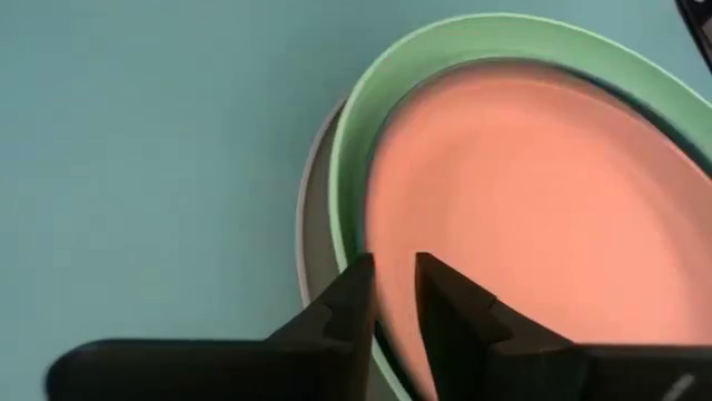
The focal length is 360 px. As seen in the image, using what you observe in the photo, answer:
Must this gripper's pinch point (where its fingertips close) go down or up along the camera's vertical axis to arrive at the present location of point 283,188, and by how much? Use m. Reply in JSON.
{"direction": "up", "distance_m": 0.027}

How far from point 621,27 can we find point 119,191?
1.272 feet

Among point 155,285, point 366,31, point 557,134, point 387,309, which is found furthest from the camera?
point 366,31

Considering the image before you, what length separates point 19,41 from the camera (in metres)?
0.177

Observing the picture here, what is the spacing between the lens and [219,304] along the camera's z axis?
0.482 ft

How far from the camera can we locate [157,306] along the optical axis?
0.464ft

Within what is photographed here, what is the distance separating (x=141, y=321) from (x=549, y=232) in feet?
0.590

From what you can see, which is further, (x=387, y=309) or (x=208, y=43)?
(x=208, y=43)

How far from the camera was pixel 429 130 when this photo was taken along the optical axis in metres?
0.166

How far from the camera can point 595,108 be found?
18.7cm

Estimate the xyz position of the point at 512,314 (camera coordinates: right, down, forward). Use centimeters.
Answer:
(2.9, 2.1, 6.8)

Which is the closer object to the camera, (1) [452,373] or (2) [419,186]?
(1) [452,373]

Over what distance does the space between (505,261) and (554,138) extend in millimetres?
75

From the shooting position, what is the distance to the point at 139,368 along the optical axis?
0.036 meters

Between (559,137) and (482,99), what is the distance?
0.048 meters

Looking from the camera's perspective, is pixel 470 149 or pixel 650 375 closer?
pixel 650 375

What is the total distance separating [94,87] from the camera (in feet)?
0.575

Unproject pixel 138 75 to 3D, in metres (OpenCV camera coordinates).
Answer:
(-0.114, -0.067, 0.184)

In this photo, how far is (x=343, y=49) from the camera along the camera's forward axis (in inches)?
8.73

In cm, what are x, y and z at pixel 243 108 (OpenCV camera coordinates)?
(-6.1, -5.0, 18.8)

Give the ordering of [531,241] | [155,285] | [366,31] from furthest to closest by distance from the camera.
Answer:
[366,31] → [531,241] → [155,285]

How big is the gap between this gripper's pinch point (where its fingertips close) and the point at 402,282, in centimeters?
2.9

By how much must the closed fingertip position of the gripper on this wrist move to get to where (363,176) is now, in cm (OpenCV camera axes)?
(-0.8, -3.0, 3.4)

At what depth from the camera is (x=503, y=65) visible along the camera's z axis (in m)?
0.175

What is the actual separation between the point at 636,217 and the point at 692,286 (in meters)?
0.039

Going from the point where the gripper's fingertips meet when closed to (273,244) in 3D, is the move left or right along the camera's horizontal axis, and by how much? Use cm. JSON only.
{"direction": "left", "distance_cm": 4.9}
